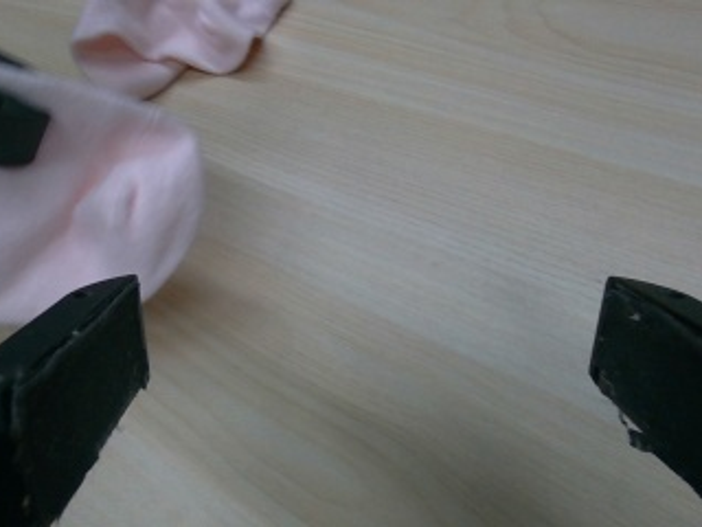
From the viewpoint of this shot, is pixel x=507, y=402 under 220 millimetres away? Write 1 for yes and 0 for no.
1
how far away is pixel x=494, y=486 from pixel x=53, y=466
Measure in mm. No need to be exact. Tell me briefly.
Straight-line distance, pixel x=53, y=466 to pixel x=494, y=486: 105 millimetres.
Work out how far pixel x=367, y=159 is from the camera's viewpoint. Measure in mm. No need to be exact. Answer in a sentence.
Looking through the camera, pixel x=367, y=159 is about 180 millimetres away.
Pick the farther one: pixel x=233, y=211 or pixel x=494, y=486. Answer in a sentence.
Of pixel x=233, y=211 and pixel x=494, y=486, the one sitting further away is pixel x=233, y=211.
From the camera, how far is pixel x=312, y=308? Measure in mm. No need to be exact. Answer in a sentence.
The camera's distance to pixel x=312, y=308 comes out to 156 millimetres.
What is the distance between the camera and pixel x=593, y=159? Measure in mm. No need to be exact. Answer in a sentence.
Pixel x=593, y=159 is at a depth of 165 millimetres.
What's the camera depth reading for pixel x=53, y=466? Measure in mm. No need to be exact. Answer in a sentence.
Along the camera's viewing axis, pixel x=53, y=466 is 60 millimetres out.
